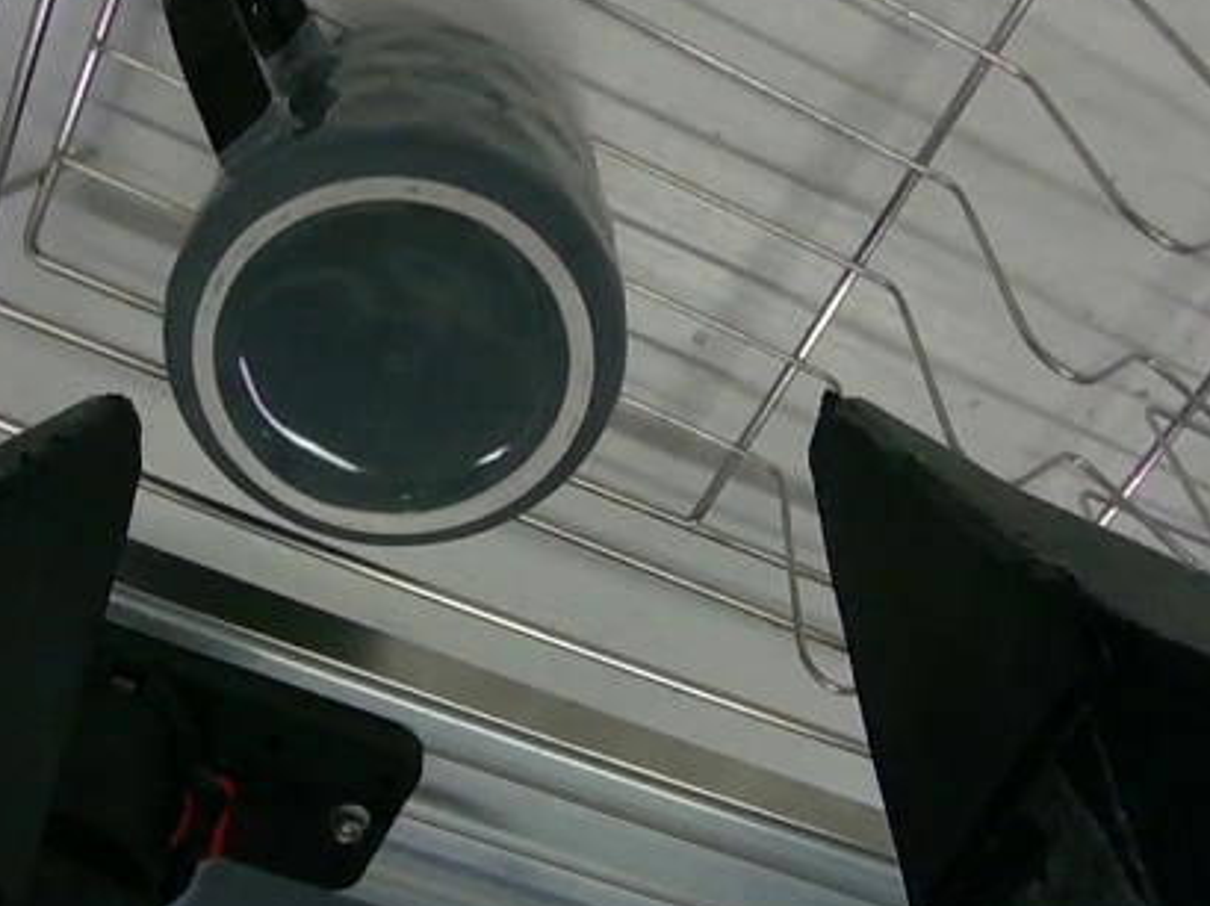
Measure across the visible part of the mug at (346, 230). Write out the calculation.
True size: about 7.3 cm
Edges: (191, 233), (610, 227)
Size in pixels = sqrt((610 - 191)^2 + (233 - 227)^2) = 419 px
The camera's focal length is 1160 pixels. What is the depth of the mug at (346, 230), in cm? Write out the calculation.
Distance = focal length * true size / size in pixels = 1160 * 7.3 / 419 = 20.2 cm
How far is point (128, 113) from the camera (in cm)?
30.1
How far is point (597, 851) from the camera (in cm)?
40.0
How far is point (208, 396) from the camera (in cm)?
20.3
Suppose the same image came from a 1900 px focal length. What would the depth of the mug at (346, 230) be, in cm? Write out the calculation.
Distance = focal length * true size / size in pixels = 1900 * 7.3 / 419 = 33.1 cm
